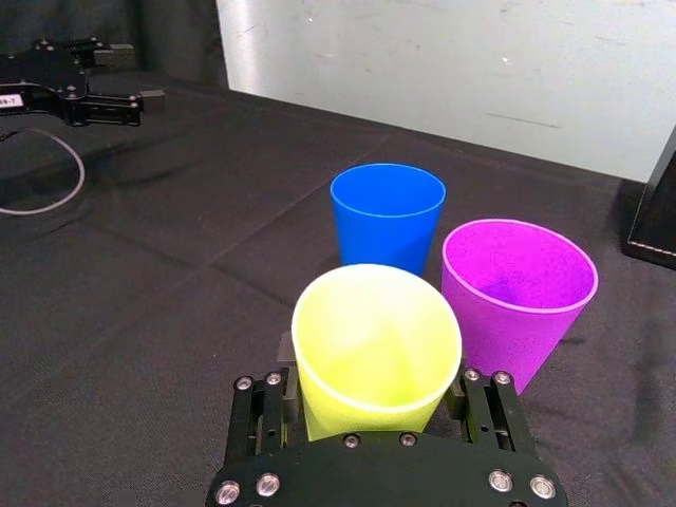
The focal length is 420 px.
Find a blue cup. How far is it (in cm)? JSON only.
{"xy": [388, 205], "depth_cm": 27.1}
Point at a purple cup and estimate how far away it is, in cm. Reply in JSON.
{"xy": [518, 282], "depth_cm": 21.5}
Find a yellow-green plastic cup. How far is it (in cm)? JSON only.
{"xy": [376, 333], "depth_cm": 18.5}
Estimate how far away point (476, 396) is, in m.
0.153
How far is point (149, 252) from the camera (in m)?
0.321
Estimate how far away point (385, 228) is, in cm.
21.2
